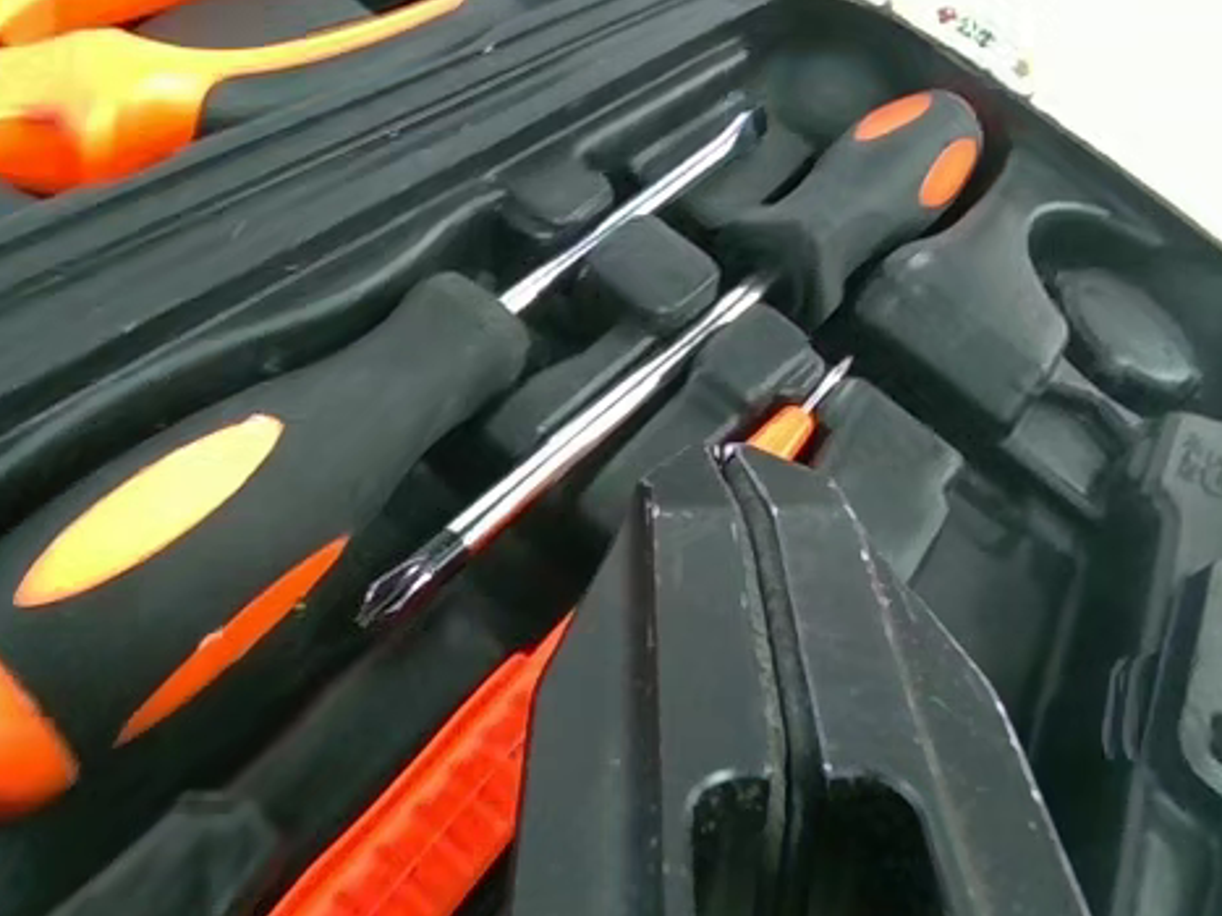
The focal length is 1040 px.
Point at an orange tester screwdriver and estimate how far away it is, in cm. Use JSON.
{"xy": [365, 909], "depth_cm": 9.3}
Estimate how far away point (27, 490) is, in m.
0.105
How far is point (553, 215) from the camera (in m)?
0.158
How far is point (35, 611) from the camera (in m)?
0.092
